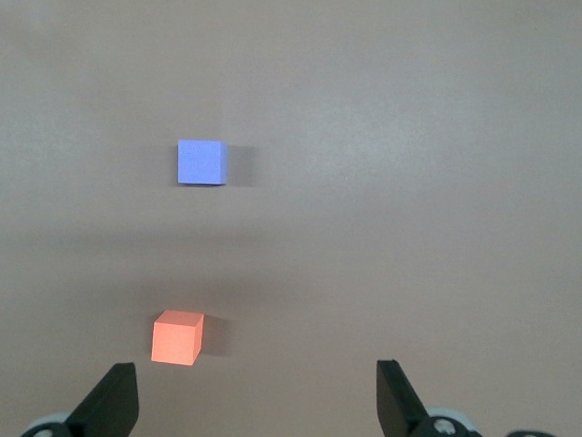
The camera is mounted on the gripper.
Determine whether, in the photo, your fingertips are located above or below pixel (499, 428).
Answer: above
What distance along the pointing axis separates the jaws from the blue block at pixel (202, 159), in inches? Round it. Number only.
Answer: 16
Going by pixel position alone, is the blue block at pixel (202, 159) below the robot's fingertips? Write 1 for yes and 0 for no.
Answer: 0
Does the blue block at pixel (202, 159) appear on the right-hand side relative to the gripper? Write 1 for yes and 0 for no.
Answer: 0
